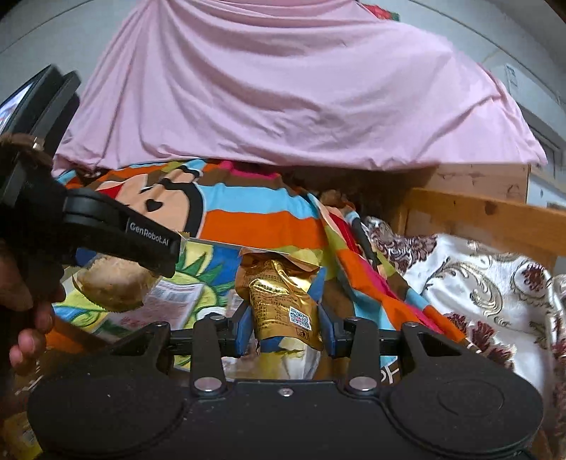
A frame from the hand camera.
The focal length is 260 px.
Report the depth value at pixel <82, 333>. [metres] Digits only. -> 0.198
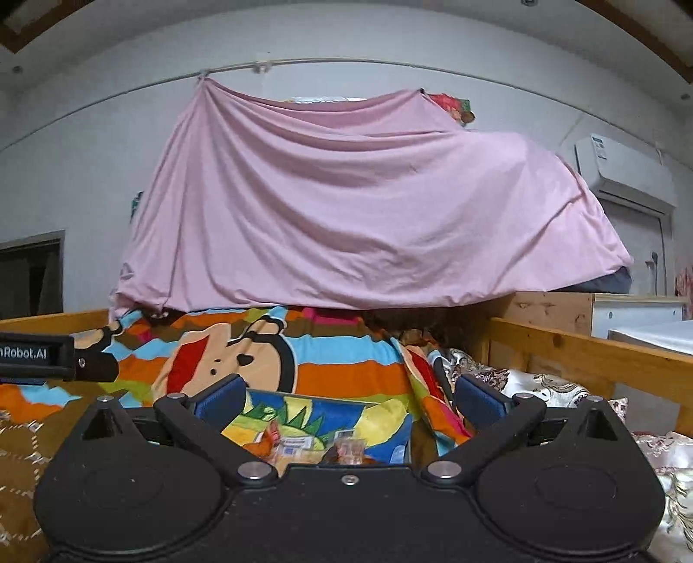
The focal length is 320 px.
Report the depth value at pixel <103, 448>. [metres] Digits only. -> 0.050
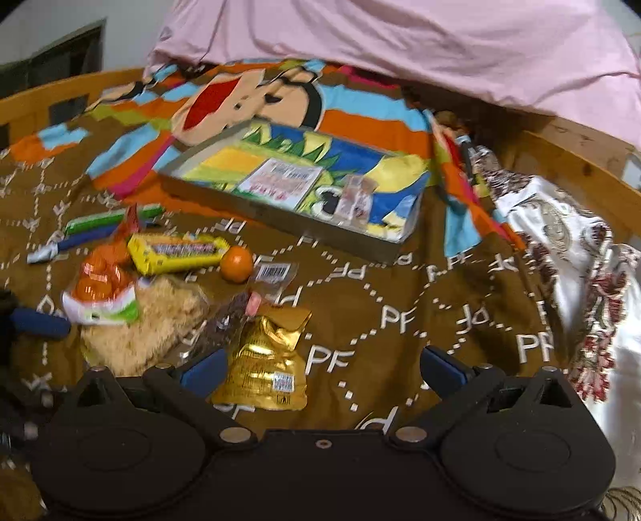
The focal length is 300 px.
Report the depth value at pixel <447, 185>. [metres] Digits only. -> 0.403
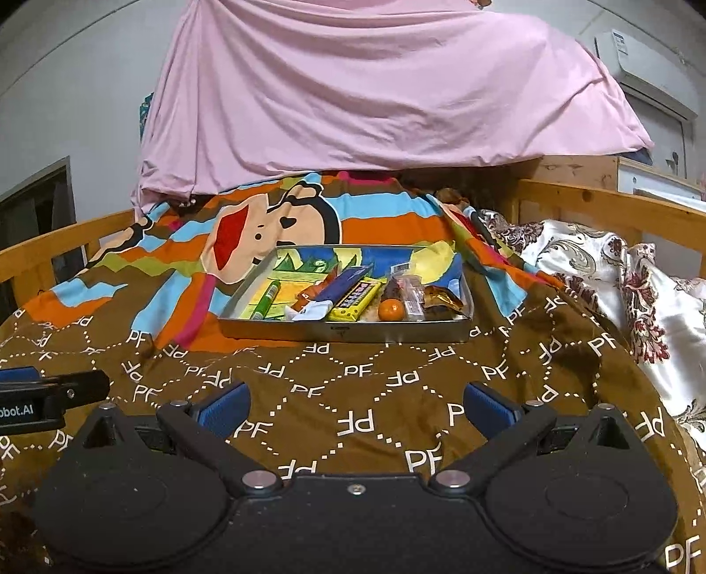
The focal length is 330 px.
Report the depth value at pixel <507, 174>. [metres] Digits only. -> 0.804
